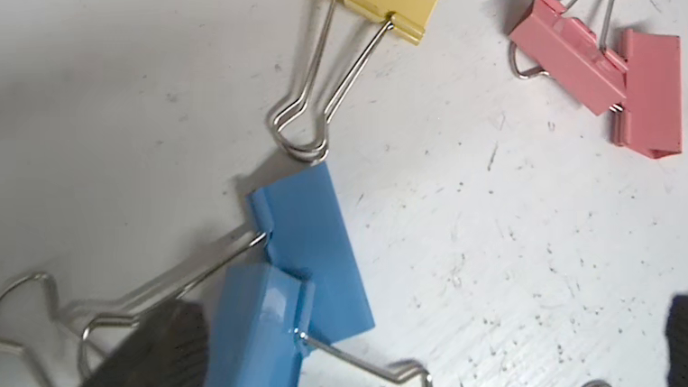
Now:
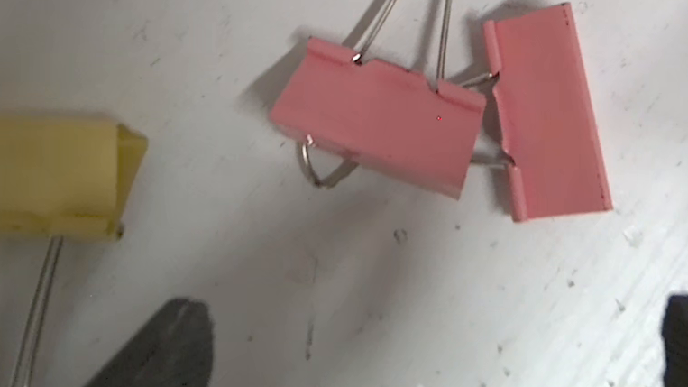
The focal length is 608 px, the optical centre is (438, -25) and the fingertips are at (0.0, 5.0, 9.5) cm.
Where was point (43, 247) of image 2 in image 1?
[374, 28]
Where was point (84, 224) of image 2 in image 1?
[405, 27]
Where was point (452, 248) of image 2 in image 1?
[576, 146]
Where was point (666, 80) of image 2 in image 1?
out of view
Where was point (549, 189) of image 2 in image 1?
[645, 132]
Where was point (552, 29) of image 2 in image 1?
[667, 46]
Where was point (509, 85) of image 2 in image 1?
[634, 67]
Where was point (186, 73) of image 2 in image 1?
out of view
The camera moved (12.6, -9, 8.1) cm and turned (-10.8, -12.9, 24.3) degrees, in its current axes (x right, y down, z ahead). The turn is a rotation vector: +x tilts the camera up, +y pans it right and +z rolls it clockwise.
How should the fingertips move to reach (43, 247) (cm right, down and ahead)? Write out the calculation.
In image 1: (374, 28)
Lens distortion: small
Without the rotation = (374, 28) rotated by (10.8, 12.9, -24.3) degrees = (511, -91)
Shift in x = 511 - 43 = 468 px
Pixels from centre = 511 - 438 = 73 px
Depth = (focal length · move right - pixels from centre · move ahead) / shift = (608 · 12.6 - 73 · 8.1) / 468 = (7660.8 - 591.3) / 468 = 7069.5 / 468 = 15.1 cm
Right of the camera ≈ -9.8 cm
Down from the camera ≈ 6.3 cm
Offset = (right, down, depth) - fingertips = (-9.8, 6.3, 15.1) - (0.0, 5.0, 9.5) = (-9.8, 1.3, 5.6) cm
Between the fingers? no
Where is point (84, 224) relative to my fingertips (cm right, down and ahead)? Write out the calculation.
In image 1: (405, 27)
Lens distortion: small
Without the rotation = (405, 27) rotated by (10.8, 12.9, -24.3) degrees = (540, -105)
Shift in x = 540 - 84 = 456 px
Pixels from centre = 540 - 438 = 102 px
Depth = (focal length · move right - pixels from centre · move ahead) / shift = (608 · 12.6 - 102 · 8.1) / 456 = (7660.8 - 826.2) / 456 = 6834.6 / 456 = 15.0 cm
Right of the camera ≈ -8.7 cm
Down from the camera ≈ 5.7 cm
Offset = (right, down, depth) - fingertips = (-8.7, 5.7, 15.0) - (0.0, 5.0, 9.5) = (-8.7, 0.7, 5.5) cm
Between the fingers? no
